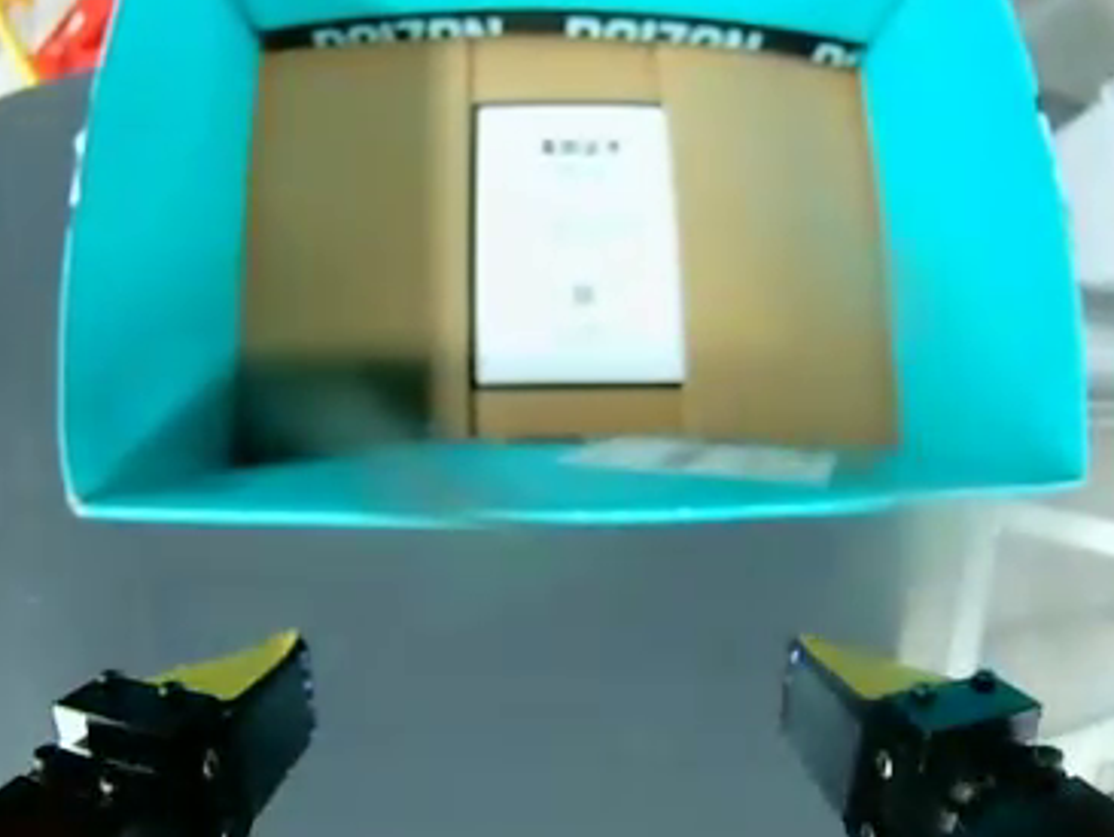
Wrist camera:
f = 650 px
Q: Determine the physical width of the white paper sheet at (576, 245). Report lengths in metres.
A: About 0.115 metres
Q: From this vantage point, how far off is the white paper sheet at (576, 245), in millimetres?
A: About 346 millimetres
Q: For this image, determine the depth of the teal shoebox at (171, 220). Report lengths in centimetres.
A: About 26.3 centimetres
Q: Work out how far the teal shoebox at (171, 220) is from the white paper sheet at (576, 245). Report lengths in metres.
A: About 0.214 metres
